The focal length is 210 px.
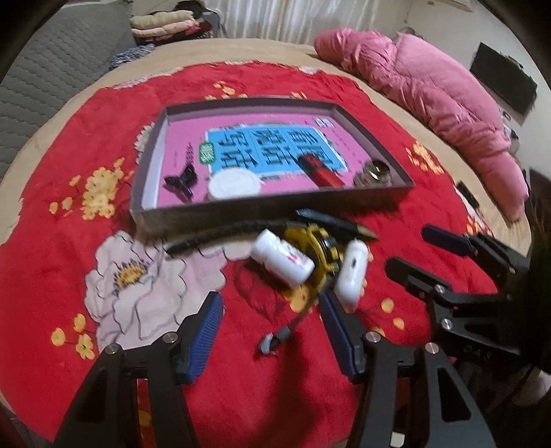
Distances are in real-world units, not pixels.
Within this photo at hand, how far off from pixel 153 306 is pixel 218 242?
7.7cm

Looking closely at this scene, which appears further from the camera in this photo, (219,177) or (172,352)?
(219,177)

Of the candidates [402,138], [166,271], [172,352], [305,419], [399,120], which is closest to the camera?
[172,352]

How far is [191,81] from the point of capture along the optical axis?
352mm

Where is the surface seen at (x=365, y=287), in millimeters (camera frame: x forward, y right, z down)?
(179, 85, 42)

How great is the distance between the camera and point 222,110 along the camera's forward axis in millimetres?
286

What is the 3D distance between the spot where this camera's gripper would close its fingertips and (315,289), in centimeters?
4.9

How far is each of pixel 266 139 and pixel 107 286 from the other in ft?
0.825

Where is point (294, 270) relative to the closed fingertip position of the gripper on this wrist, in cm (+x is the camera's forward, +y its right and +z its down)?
(2.4, 1.6, -1.3)

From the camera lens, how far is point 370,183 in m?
0.216

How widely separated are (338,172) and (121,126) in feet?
1.176

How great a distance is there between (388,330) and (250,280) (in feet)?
0.428

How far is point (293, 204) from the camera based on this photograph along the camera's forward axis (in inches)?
7.25

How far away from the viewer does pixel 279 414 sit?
11.0 cm

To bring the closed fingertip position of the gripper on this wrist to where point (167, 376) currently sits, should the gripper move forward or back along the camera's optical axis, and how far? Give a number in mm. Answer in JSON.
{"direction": "back", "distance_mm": 77}

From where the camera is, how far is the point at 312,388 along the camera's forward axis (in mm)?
123

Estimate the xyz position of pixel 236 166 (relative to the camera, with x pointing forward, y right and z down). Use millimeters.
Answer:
(225, -41, -83)

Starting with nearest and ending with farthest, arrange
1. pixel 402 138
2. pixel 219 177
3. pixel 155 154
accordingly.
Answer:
pixel 219 177 → pixel 155 154 → pixel 402 138

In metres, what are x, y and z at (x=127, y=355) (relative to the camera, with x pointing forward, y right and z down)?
(0.062, -0.059, 0.046)

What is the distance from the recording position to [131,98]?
1.015 ft

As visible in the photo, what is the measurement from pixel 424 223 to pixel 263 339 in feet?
0.811

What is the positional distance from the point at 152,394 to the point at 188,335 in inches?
1.31

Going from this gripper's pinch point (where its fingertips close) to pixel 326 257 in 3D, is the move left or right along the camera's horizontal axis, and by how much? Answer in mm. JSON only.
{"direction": "right", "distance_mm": 40}

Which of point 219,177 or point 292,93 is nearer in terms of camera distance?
point 219,177

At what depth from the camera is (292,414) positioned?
111 millimetres

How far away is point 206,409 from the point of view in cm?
10.5
